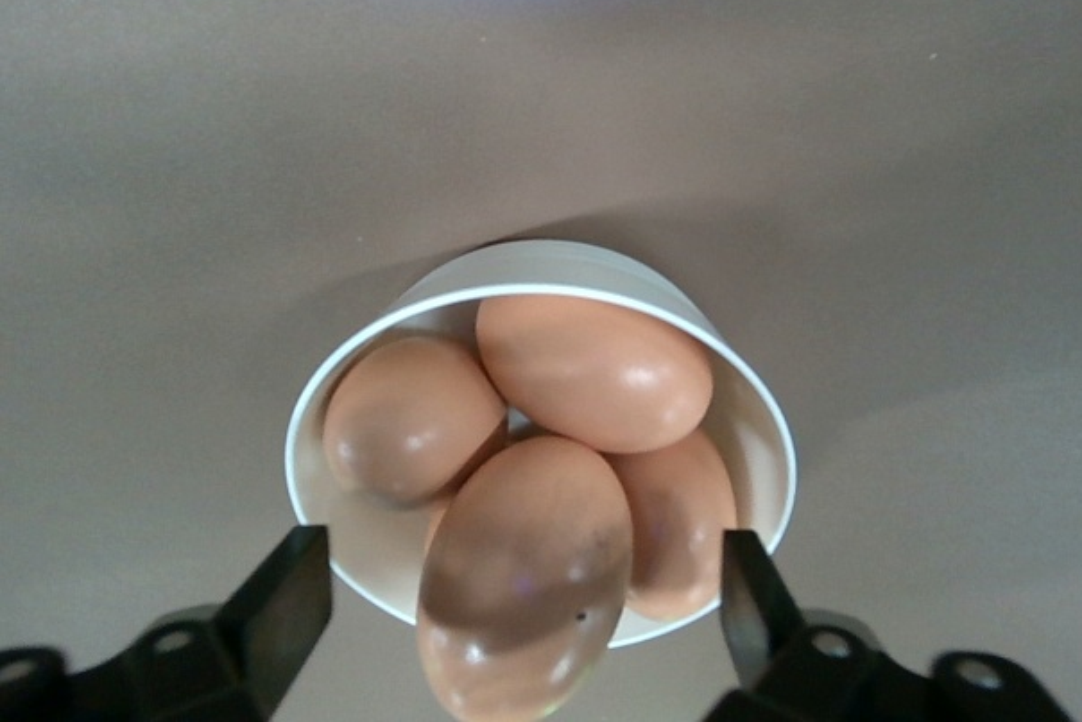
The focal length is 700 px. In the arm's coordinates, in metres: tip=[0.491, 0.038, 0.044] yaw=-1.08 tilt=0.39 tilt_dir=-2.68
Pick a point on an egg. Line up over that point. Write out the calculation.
Egg: pixel (527, 579)
Going straight down, the gripper lands at: (532, 547)
Offset right in the image ≈ 0.001 m
Offset up in the image ≈ 0.014 m (as if seen from straight overhead; perspective puts the point's pixel below the landing spot)
Image right, in the arm's axes = (cos(yaw), sin(yaw)) = (cos(-1.08), sin(-1.08)) = (0.471, -0.882)
Image up, in the arm's axes = (-sin(yaw), cos(yaw)) = (0.882, 0.471)
Move = offset right · image right + offset up · image up = 0.001 · (0.471, -0.882) + 0.014 · (0.882, 0.471) = (0.013, 0.006) m
New position = tip + move = (0.491, 0.038) + (0.013, 0.006) = (0.504, 0.044) m
Distance to move = √(0.013² + 0.006²) = 0.014 m
Lined up already (within 0.02 m)? 0.014 < 0.02, so yes
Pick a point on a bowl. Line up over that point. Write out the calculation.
Bowl: pixel (353, 563)
Going straight down, the gripper lands at: (532, 547)
Offset right in the image ≈ -0.049 m
Offset up in the image ≈ -0.019 m
Image right, in the arm's axes = (cos(yaw), sin(yaw)) = (cos(-1.08), sin(-1.08)) = (0.471, -0.882)
Image up, in the arm's axes = (-sin(yaw), cos(yaw)) = (0.882, 0.471)
Move = offset right · image right + offset up · image up = -0.049 · (0.471, -0.882) + (-0.019) · (0.882, 0.471) = (-0.040, 0.034) m
New position = tip + move = (0.491, 0.038) + (-0.040, 0.034) = (0.451, 0.072) m
Distance to move = √((-0.040)² + 0.034²) = 0.052 m
Lined up already (within 0.02 m)? 0.052 ≥ 0.02, so no
